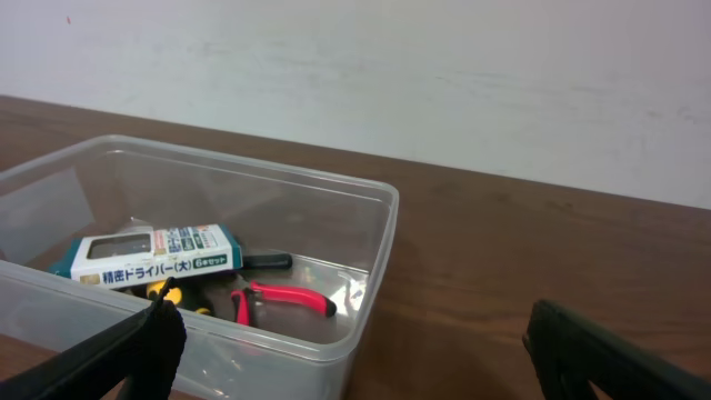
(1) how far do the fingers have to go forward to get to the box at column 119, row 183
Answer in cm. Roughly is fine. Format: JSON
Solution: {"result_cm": 28}
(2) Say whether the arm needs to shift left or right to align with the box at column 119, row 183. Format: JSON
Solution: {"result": "left"}
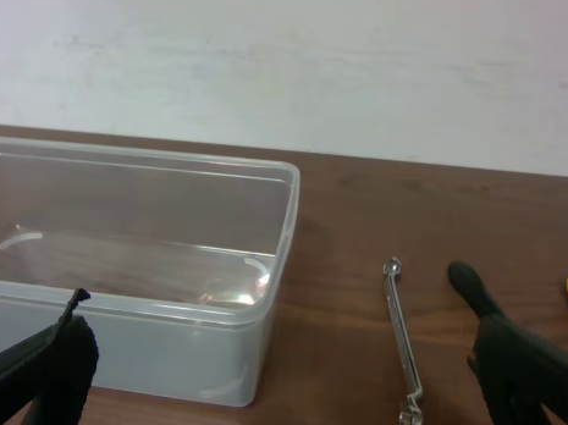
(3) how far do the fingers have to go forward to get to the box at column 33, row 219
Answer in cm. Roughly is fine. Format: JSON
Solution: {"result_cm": 28}
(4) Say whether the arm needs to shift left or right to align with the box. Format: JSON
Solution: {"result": "left"}
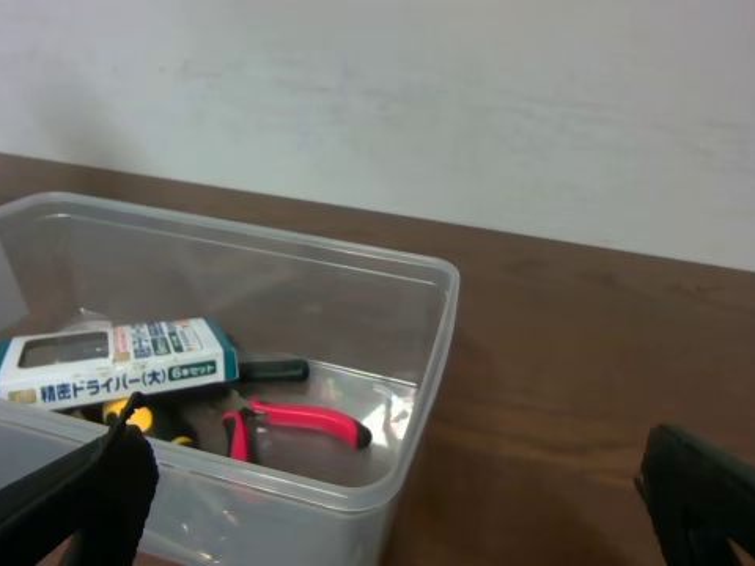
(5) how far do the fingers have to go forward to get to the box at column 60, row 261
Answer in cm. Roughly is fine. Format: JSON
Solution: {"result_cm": 28}
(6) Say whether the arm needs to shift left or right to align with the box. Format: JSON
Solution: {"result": "left"}
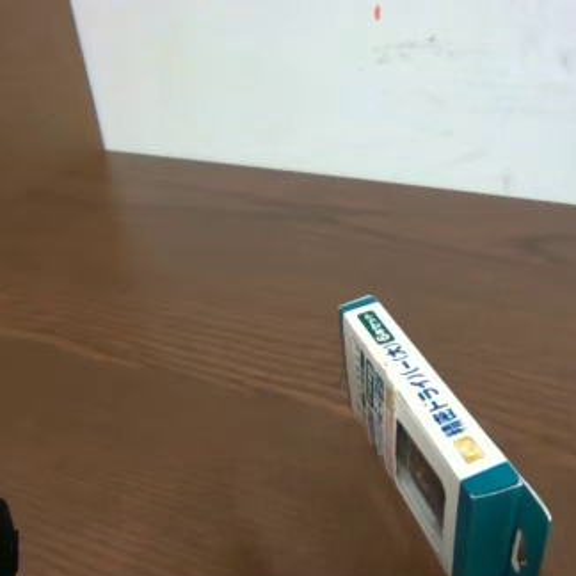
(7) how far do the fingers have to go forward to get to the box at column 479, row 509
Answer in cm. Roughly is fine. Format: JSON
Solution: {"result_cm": 9}
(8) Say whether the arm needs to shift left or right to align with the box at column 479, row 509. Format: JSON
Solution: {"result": "right"}
